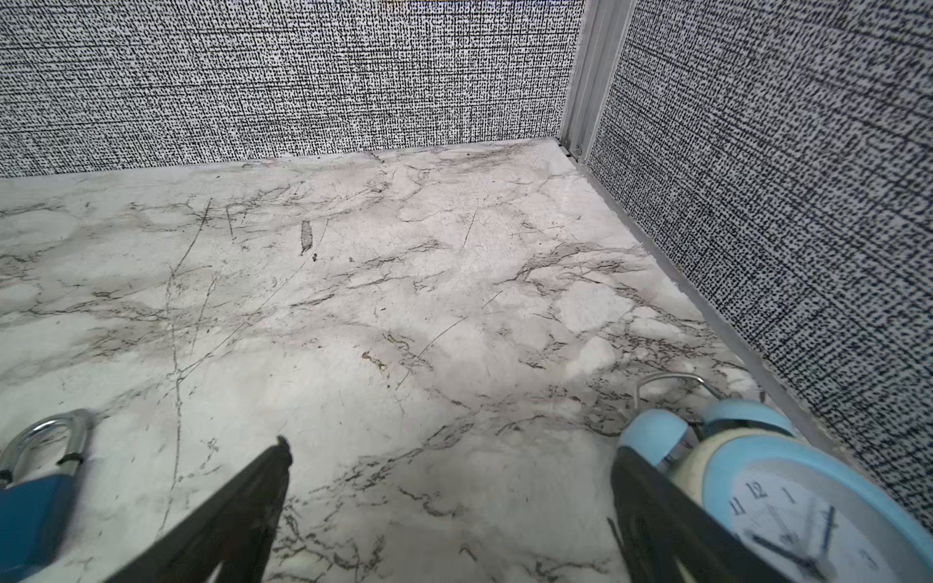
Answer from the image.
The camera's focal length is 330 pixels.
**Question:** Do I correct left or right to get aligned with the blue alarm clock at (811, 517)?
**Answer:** Right.

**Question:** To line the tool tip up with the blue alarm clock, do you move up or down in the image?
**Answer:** Down.

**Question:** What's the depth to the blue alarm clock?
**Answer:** Approximately 10.8 cm.

